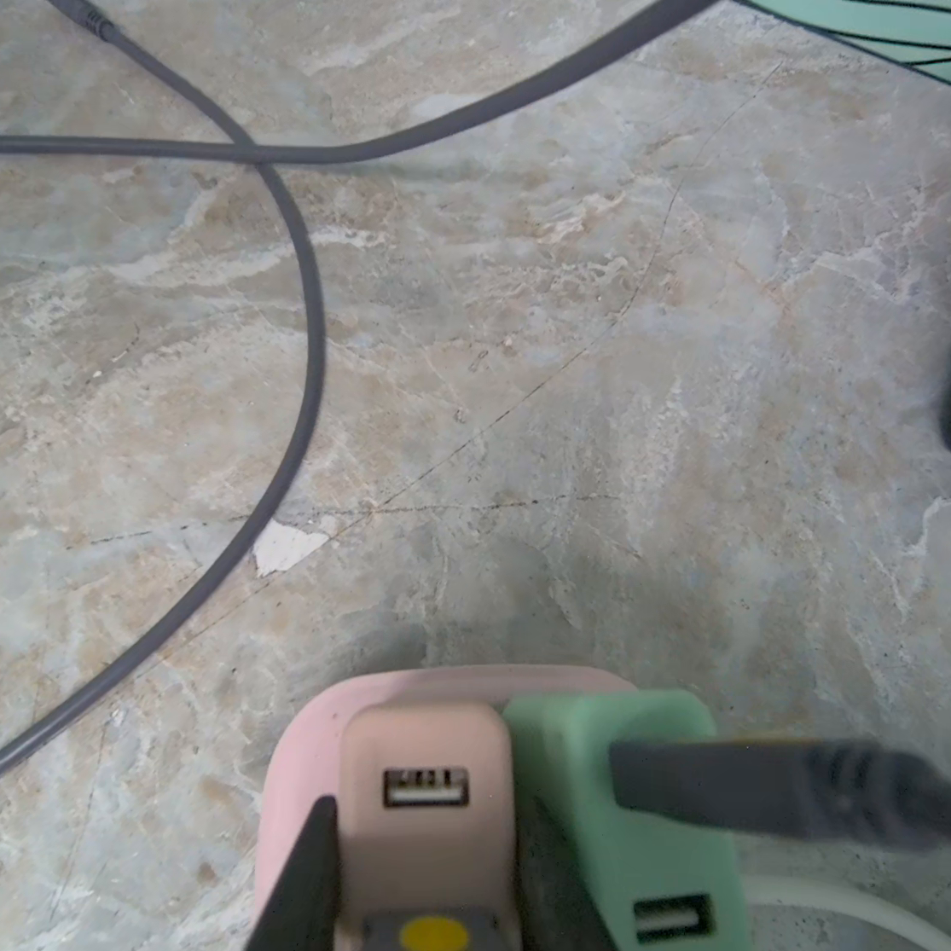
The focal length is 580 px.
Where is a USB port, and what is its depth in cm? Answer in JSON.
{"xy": [414, 786], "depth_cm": 8.9}
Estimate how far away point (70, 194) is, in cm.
20.6
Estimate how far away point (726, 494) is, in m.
0.197
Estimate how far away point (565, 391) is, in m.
0.202
